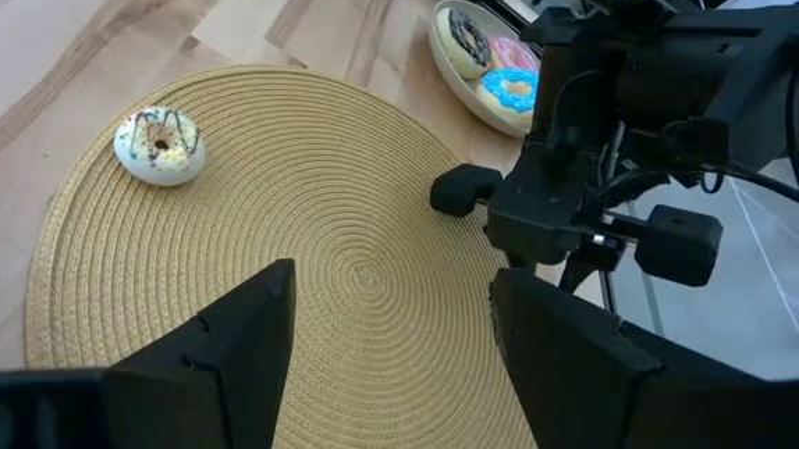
Swinging the camera left or right would put the white iced donut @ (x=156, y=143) farther from the centre of view. Which is it?
right
I want to add a text label beside the white iced donut on its side away from the gripper. Should it go to the right or left of the white iced donut?
left
